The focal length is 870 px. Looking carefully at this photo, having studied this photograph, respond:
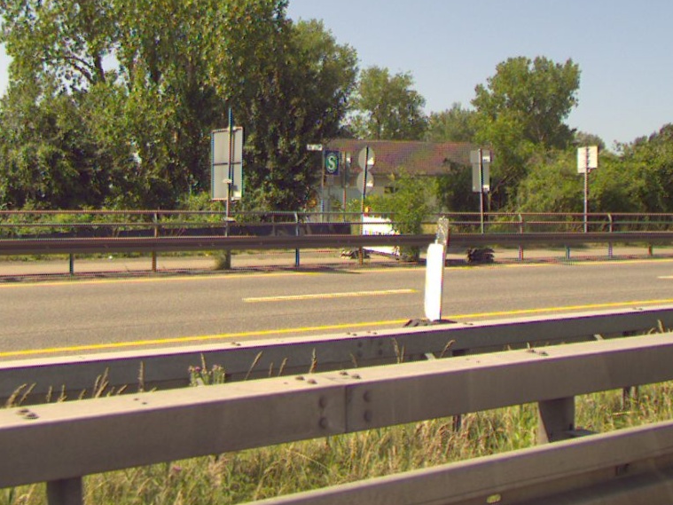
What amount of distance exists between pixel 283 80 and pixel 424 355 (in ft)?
78.2

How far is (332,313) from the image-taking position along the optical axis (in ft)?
43.9

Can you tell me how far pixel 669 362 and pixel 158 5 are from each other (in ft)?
92.1

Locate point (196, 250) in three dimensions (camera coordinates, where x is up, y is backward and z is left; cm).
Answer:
(3, -2247, 366)

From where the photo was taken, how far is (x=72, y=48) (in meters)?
36.4

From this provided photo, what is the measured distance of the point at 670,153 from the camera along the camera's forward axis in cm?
3783

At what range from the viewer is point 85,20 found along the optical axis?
122 feet

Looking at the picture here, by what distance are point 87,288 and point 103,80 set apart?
1866 centimetres

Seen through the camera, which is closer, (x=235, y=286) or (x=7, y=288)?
(x=7, y=288)

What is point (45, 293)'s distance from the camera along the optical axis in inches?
553

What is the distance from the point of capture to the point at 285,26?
1123 inches

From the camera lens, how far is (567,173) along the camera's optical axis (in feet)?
119

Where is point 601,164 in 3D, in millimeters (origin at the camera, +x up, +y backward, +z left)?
(3348, -35967, -10065)

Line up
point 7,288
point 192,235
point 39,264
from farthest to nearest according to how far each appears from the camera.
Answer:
1. point 192,235
2. point 39,264
3. point 7,288

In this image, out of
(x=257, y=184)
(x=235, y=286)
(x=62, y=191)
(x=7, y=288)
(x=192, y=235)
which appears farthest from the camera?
(x=257, y=184)

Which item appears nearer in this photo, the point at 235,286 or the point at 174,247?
the point at 235,286

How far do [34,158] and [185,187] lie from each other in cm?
629

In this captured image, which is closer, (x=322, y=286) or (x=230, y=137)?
(x=322, y=286)

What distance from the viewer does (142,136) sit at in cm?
3668

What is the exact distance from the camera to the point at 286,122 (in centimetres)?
2917

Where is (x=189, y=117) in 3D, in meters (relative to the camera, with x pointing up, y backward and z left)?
(4.48, -29.67, 5.11)

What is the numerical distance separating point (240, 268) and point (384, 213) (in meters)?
6.09

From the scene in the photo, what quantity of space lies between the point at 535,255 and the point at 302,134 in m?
8.09
